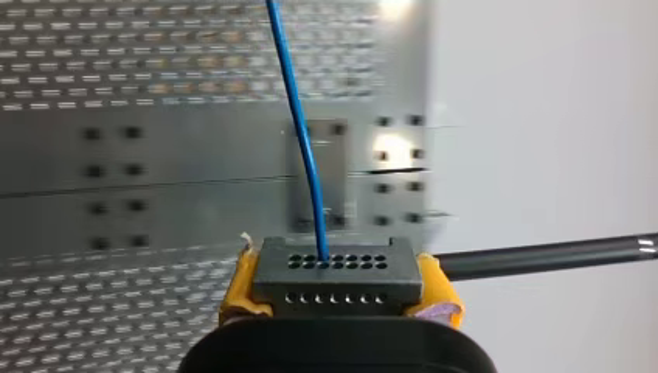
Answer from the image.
1. Find the distance between point 270,140 and the camera.
Somewhere near 15.9 inches.
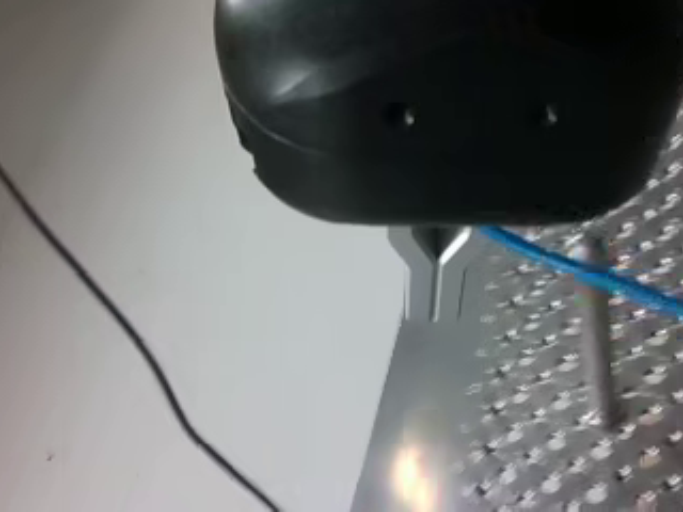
2. Find the distance between the upright post at 596,329 and the camera.
Somewhere near 8.5 inches.
